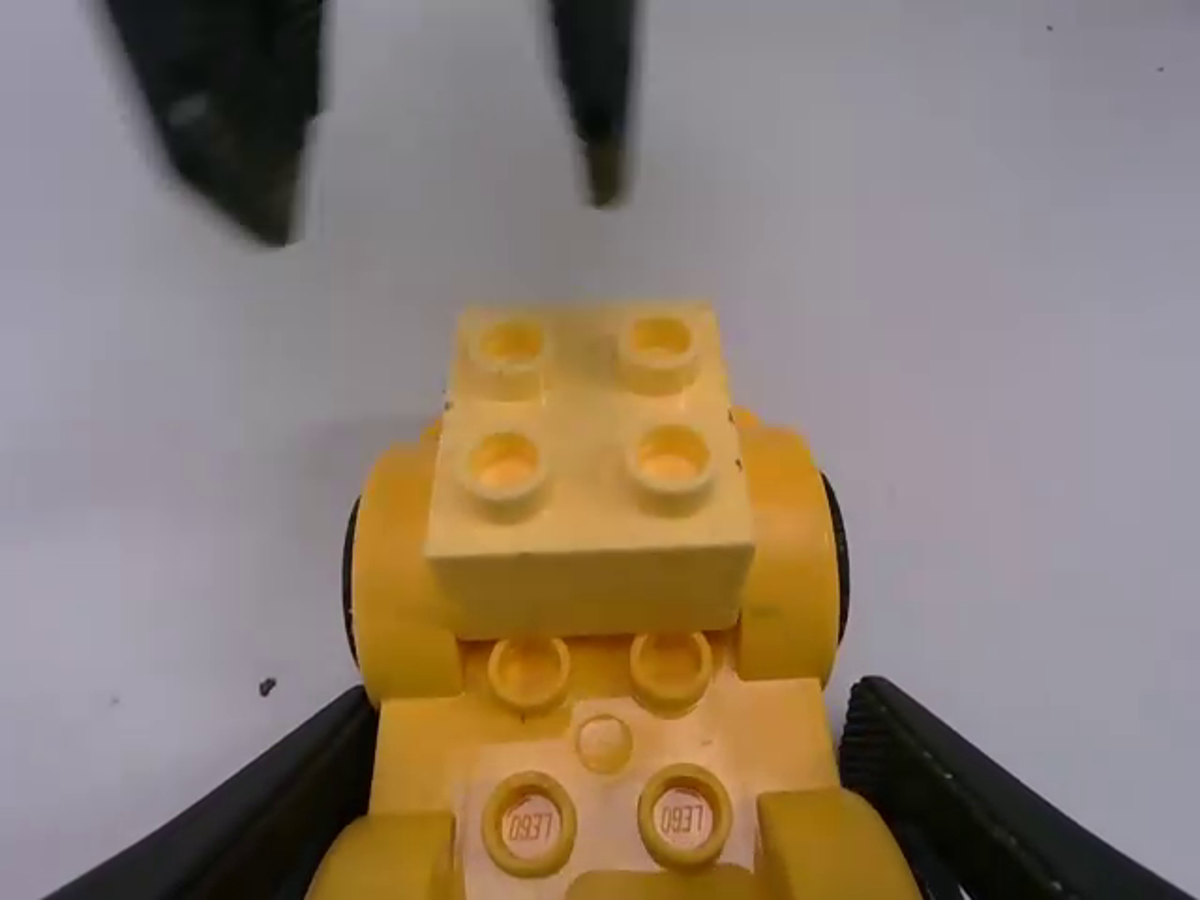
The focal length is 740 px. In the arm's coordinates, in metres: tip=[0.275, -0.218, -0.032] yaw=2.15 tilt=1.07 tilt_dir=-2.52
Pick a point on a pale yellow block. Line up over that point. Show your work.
Pale yellow block: pixel (591, 591)
Where the gripper would land: (619, 722)
Error right in the image ~ -0.001 m
Error up in the image ~ 0.007 m
Image right, in the arm's axes = (cos(yaw), sin(yaw)) = (cos(2.15), sin(2.15)) = (-0.547, 0.837)
Image up, in the arm's axes = (-sin(yaw), cos(yaw)) = (-0.837, -0.547)
Move = error right * image right + error up * image up = -0.001 * (-0.547, 0.837) + 0.007 * (-0.837, -0.547) = (-0.005, -0.005) m
New position = tip + move = (0.275, -0.218) + (-0.005, -0.005) = (0.270, -0.223) m
Distance to move = sqrt((-0.005)**2 + (-0.005)**2) = 0.007 m
Lined up to begin with (within 0.02 m)? 0.007 < 0.02, so yes
